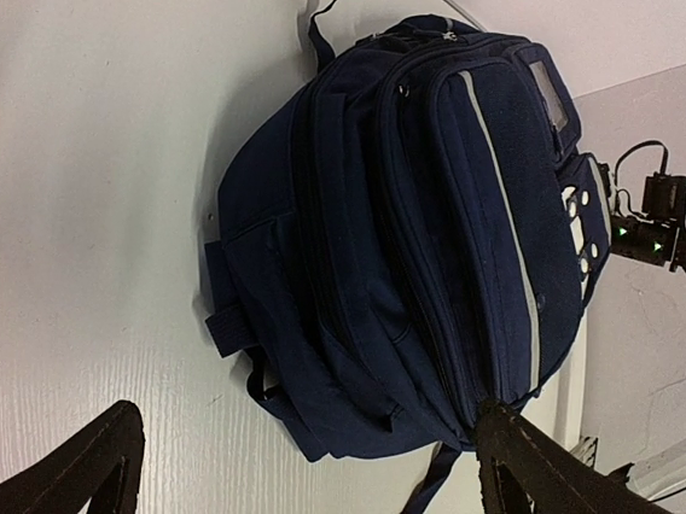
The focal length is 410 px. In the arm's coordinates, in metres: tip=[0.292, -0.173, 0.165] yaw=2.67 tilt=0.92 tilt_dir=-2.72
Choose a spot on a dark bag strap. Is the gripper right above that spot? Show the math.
Dark bag strap: pixel (323, 48)
Where the gripper would land: (139, 354)
Error right in the image ≈ 0.128 m
Error up in the image ≈ 0.247 m
Image right, in the arm's axes = (cos(yaw), sin(yaw)) = (cos(2.67), sin(2.67)) = (-0.891, 0.454)
Image up, in the arm's axes = (-sin(yaw), cos(yaw)) = (-0.454, -0.891)
Move = error right * image right + error up * image up = 0.128 * (-0.891, 0.454) + 0.247 * (-0.454, -0.891) = (-0.226, -0.162) m
New position = tip + move = (0.292, -0.173) + (-0.226, -0.162) = (0.066, -0.335) m
Length of the move = sqrt((-0.226)^2 + (-0.162)^2) = 0.278 m
Lined up (within 0.02 m)? 0.278 >= 0.02, so no
